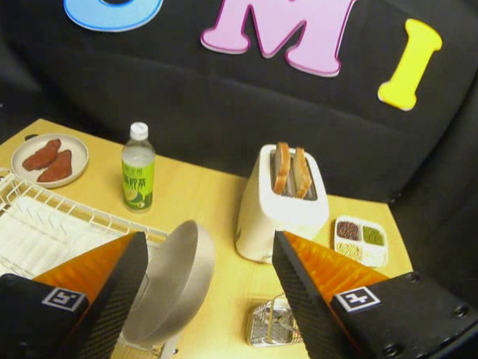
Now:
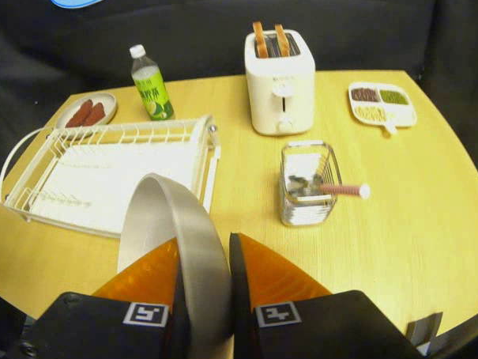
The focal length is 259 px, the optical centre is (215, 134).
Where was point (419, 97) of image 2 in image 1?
[394, 237]
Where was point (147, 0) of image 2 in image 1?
[167, 53]
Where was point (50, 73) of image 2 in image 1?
[28, 82]
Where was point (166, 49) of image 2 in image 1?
[164, 118]
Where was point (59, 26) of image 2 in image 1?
[59, 38]
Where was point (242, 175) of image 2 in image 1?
[210, 302]
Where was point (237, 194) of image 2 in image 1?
[202, 321]
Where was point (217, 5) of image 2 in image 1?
[238, 90]
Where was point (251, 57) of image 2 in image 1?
[265, 186]
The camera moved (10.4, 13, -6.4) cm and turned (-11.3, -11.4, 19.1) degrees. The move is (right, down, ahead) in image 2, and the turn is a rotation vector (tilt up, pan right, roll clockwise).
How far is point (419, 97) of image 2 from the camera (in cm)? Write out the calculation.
Match in image 1: (394, 237)
Lens distortion: too large to triangulate
Estimated depth ~ 48.4 cm
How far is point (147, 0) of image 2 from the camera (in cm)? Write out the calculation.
Match in image 1: (167, 53)
Lens distortion: too large to triangulate
Estimated depth ~ 61.7 cm
